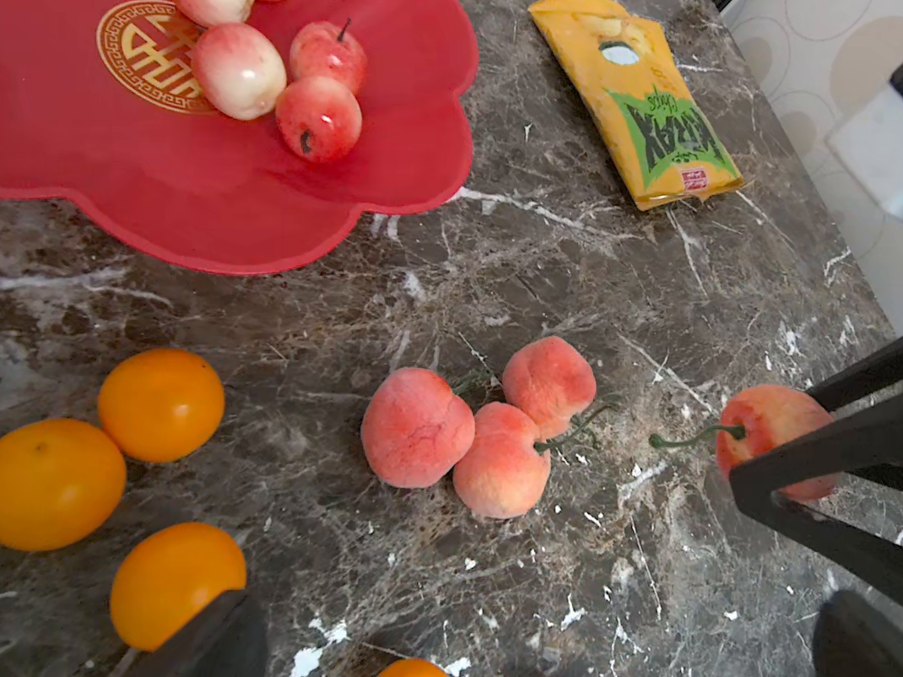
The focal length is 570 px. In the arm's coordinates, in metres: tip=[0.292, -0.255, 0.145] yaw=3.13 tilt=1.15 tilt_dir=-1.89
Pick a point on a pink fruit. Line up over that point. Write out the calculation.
Pink fruit: at (418, 419)
Going straight down, the gripper lands at: (312, 666)
Error right in the picture ≈ 0.012 m
Error up in the picture ≈ 0.071 m
Picture right, in the arm's axes = (cos(yaw), sin(yaw)) = (cos(3.13), sin(3.13)) = (-1.000, 0.012)
Picture up, in the arm's axes = (-sin(yaw), cos(yaw)) = (-0.012, -1.000)
Move = error right · picture right + error up · picture up = 0.012 · (-1.000, 0.012) + 0.071 · (-0.012, -1.000) = (-0.013, -0.071) m
Goal = tip + move = (0.292, -0.255) + (-0.013, -0.071) = (0.279, -0.326) m
Distance to move = √((-0.013)² + (-0.071)²) = 0.072 m
Lined up already (within 0.02 m)? 0.072 ≥ 0.02, so no
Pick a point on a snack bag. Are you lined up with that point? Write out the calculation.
Snack bag: at (671, 156)
Going straight down, the gripper lands at: (312, 666)
Error right in the picture ≈ 0.199 m
Error up in the picture ≈ 0.320 m
Picture right, in the arm's axes = (cos(yaw), sin(yaw)) = (cos(3.13), sin(3.13)) = (-1.000, 0.012)
Picture up, in the arm's axes = (-sin(yaw), cos(yaw)) = (-0.012, -1.000)
Move = error right · picture right + error up · picture up = 0.199 · (-1.000, 0.012) + 0.320 · (-0.012, -1.000) = (-0.203, -0.318) m
Goal = tip + move = (0.292, -0.255) + (-0.203, -0.318) = (0.089, -0.573) m
Distance to move = √((-0.203)² + (-0.318)²) = 0.377 m
Lined up (within 0.02 m)? 0.377 ≥ 0.02, so no
